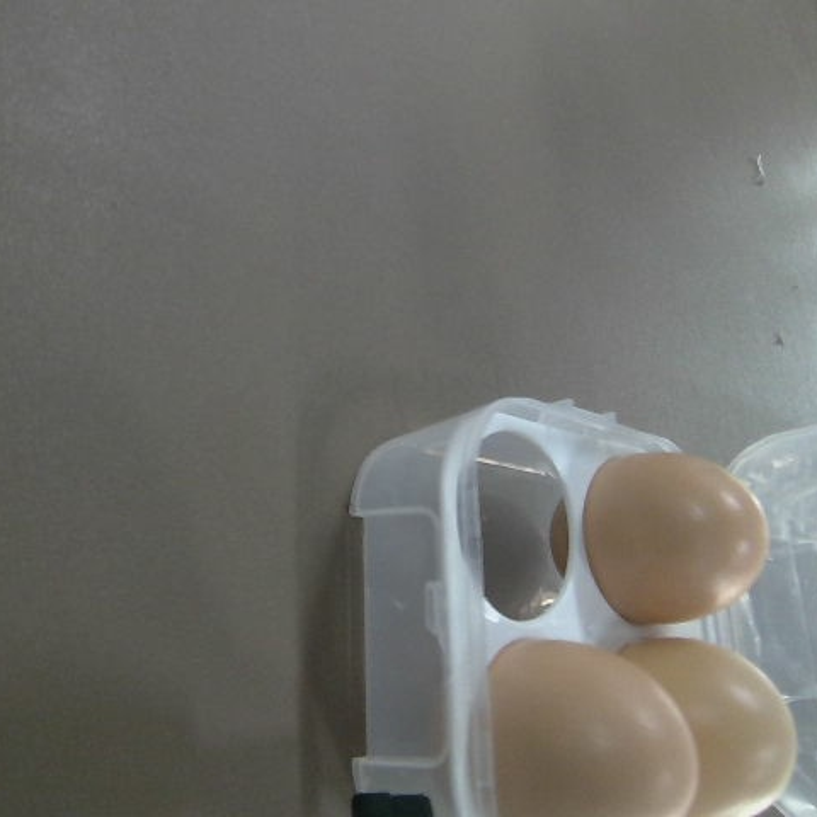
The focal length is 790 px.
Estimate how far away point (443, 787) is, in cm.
14.8
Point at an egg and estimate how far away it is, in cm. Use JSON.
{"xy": [591, 739], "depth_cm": 14.3}
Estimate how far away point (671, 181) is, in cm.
35.7
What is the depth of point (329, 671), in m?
0.178
